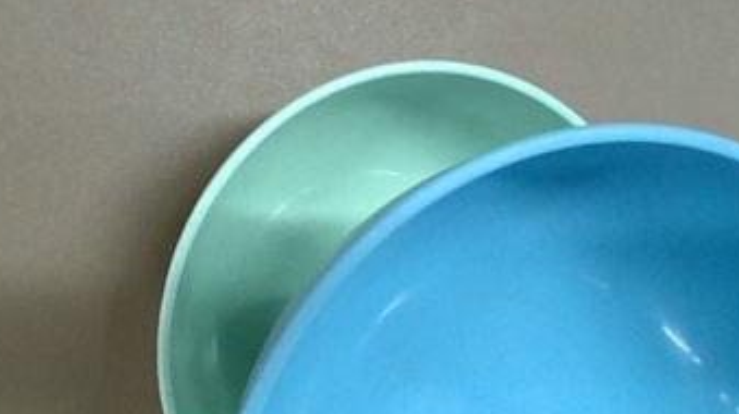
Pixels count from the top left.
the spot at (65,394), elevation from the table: 0.0cm.
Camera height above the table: 24.3cm.
